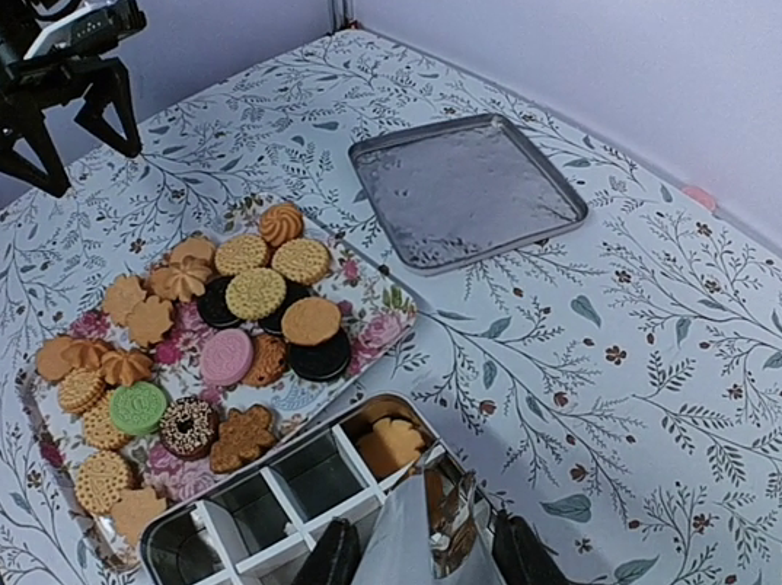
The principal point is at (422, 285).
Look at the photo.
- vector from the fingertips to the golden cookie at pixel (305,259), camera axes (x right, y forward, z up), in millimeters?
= (-95, 301, 73)
